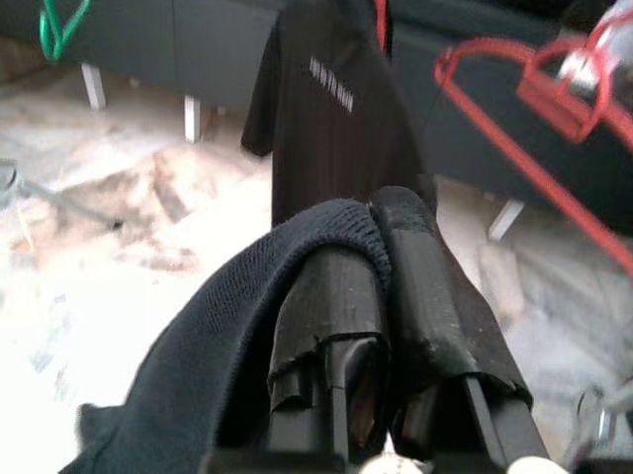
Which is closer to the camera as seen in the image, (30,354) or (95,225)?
(30,354)

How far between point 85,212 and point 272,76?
804 millimetres

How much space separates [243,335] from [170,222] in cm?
113.6

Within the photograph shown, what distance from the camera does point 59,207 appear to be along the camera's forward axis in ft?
3.628

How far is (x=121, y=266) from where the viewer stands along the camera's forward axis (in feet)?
3.300

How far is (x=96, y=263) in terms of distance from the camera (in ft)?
3.280

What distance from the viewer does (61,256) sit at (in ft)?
3.265

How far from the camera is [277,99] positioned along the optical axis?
1.845ft

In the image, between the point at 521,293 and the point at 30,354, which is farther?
the point at 521,293

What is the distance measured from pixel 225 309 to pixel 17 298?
104.2cm

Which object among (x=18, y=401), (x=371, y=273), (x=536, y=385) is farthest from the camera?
(x=536, y=385)

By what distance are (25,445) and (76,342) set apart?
0.657 ft

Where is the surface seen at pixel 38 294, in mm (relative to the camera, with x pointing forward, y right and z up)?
(911, -635, -141)

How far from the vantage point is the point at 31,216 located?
1.065 meters

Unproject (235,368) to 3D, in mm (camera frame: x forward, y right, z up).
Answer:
(83, -17, -28)

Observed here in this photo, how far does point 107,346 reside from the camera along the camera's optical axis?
856mm

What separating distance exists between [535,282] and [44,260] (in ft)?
4.479

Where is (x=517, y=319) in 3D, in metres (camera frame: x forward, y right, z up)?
(1.123, 0.555, -0.242)

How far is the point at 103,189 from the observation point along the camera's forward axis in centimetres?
119.2

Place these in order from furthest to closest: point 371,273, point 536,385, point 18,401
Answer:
point 536,385 → point 18,401 → point 371,273

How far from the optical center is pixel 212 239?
1.127 meters

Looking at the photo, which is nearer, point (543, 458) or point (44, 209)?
point (543, 458)

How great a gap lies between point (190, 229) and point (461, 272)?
1.137 metres
